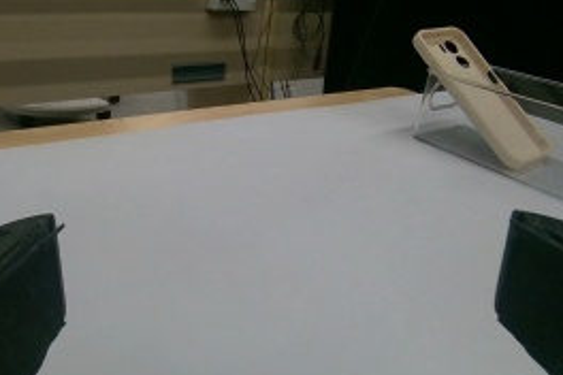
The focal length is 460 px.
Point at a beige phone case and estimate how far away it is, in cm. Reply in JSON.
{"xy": [448, 52], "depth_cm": 49.6}
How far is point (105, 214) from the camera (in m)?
0.32
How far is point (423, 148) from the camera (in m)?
0.47
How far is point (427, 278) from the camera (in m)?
0.28
